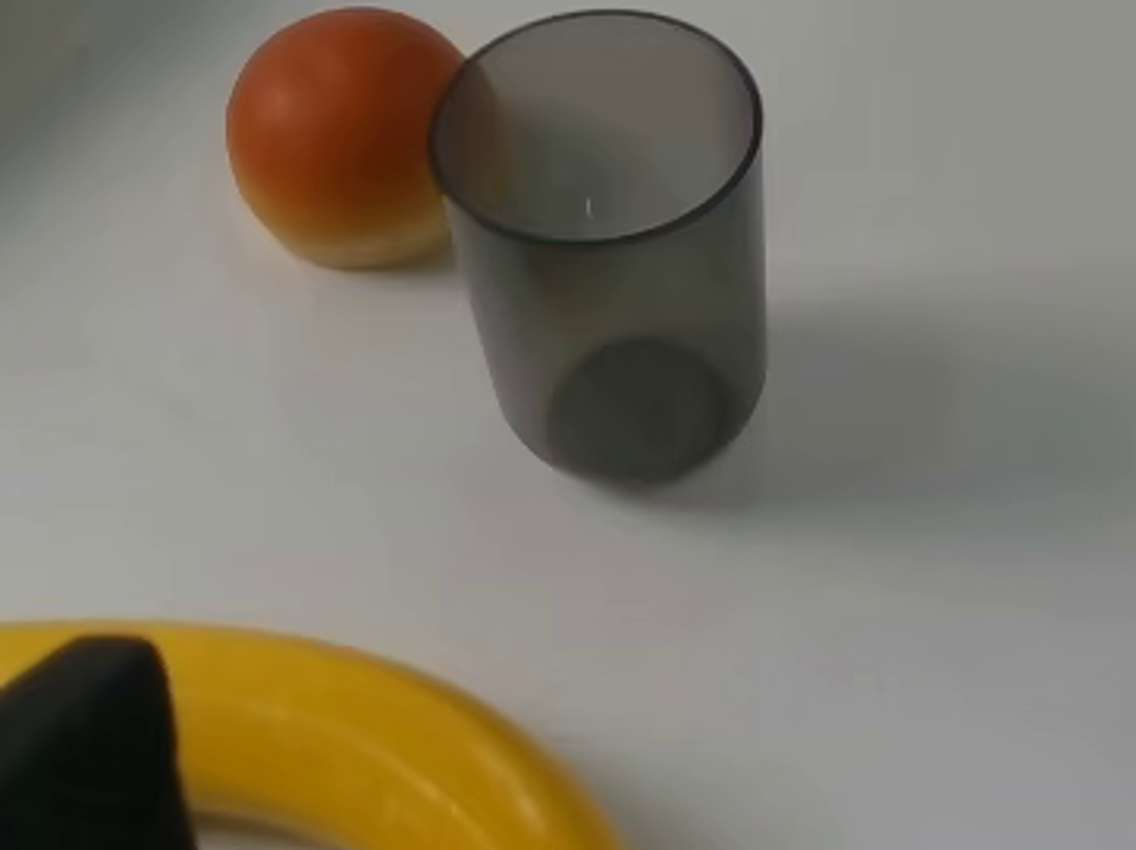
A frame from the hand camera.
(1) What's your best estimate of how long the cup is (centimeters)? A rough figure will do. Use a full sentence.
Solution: The span of the cup along its longest direction is 11 cm.
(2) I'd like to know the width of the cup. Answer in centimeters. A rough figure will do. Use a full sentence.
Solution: Width-wise, the cup comes in at 6 cm.
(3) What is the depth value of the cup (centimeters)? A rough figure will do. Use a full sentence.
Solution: From the viewpoint of this photo, the cup is 43 cm away.
